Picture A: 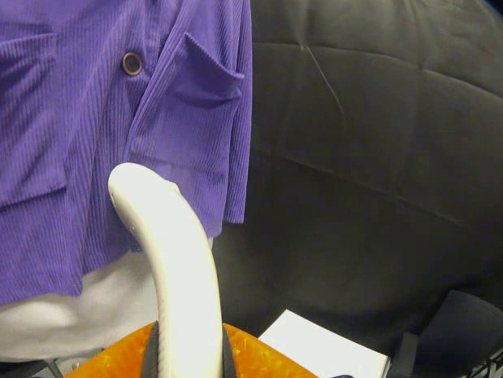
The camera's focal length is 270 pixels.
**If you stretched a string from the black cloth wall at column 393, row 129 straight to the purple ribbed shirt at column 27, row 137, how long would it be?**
65.0 centimeters.

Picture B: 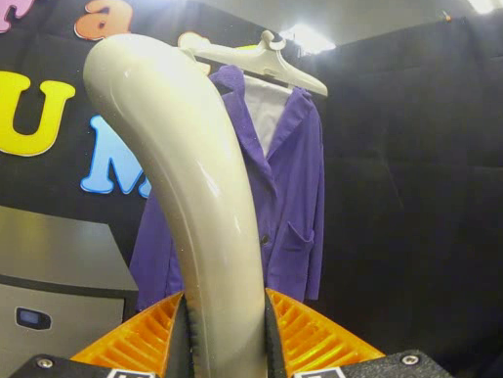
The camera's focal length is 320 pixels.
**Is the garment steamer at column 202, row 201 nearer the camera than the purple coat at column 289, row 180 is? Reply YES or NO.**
YES.

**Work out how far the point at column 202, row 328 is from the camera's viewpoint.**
11.9 centimeters.

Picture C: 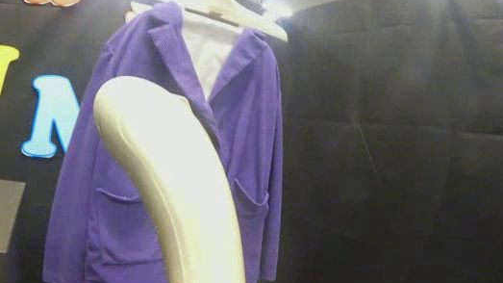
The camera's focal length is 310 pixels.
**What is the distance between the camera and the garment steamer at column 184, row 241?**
11.3 centimeters.

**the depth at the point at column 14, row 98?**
77.4 centimeters.

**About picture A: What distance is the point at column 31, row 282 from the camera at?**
11.8 centimeters.

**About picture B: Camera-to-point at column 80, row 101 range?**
94.8 centimeters.

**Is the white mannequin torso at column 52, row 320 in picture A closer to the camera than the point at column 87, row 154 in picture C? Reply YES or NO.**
YES.

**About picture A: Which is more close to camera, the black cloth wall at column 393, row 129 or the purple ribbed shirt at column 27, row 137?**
The purple ribbed shirt.

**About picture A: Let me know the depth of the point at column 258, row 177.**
73.0 centimeters.

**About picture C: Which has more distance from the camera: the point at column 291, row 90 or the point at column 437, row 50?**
The point at column 291, row 90.

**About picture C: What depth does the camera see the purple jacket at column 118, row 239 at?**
43.7 centimeters.

